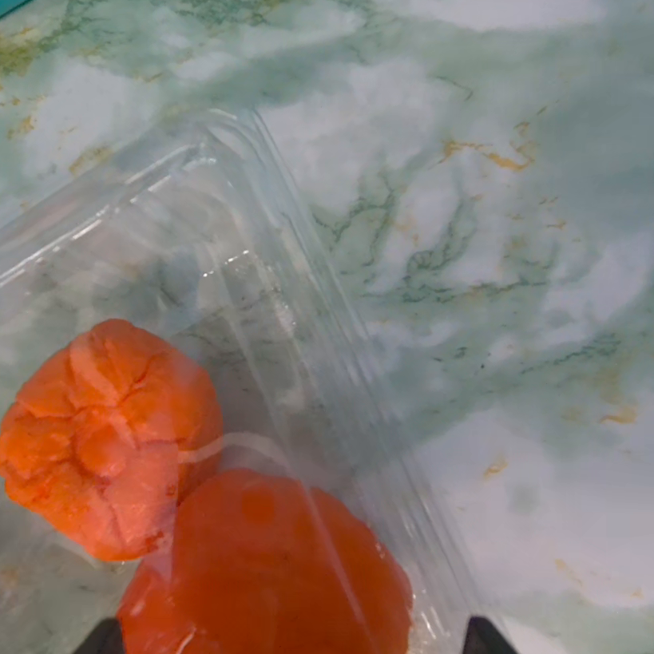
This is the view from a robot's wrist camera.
**Question:** If the orange @ column 112, row 411 had to be moved to sit on the centre marker, should it go left or right?
A: right B: left
**Answer:** A

**Question:** If the photo were flipped horizontally, which side would the container @ column 176, row 242 be on, right or left?
A: left B: right
**Answer:** B

